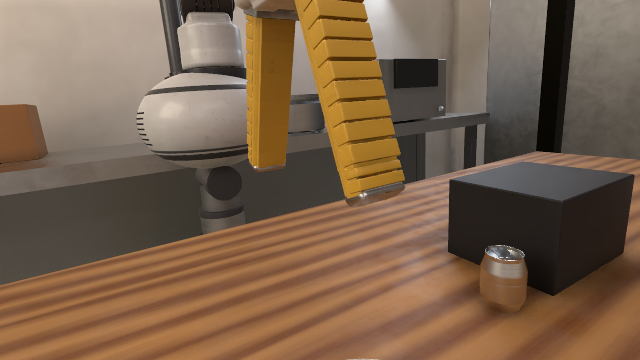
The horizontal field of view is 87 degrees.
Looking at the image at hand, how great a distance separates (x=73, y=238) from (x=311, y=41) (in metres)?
1.59

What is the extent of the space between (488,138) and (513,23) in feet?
2.12

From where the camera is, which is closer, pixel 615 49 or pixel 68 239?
pixel 68 239

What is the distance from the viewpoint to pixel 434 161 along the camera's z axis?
9.989ft

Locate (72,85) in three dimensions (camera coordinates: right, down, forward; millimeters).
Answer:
(-1169, -446, 1600)

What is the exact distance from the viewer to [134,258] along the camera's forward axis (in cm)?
49.6

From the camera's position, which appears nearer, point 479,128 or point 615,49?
point 615,49

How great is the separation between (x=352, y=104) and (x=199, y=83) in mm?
678

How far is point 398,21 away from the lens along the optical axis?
2574mm

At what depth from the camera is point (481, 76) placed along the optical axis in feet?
9.06

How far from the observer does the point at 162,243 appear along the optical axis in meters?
1.56

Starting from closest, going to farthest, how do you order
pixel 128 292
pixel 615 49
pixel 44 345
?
1. pixel 44 345
2. pixel 128 292
3. pixel 615 49

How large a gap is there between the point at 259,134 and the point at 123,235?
4.851 ft

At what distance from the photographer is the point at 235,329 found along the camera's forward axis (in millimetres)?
322

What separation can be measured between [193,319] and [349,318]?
15.7 cm

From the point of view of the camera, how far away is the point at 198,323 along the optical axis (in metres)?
0.34

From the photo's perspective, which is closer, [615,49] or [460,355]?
[460,355]

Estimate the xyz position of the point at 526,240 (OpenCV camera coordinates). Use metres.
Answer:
(0.215, 0.063, 0.353)

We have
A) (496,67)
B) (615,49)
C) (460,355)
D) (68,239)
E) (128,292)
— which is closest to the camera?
(460,355)

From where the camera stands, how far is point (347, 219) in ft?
1.96

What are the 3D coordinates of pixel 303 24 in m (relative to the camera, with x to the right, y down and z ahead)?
(-0.009, -0.082, 0.179)

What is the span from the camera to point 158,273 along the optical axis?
44.5 cm

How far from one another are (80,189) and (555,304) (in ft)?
5.20
